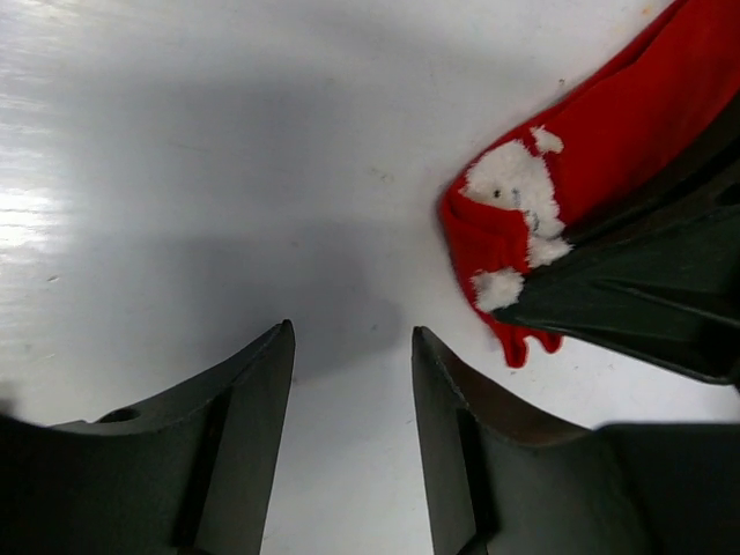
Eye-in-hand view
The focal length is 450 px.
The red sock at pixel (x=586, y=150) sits 109mm from the gripper's fingertips.
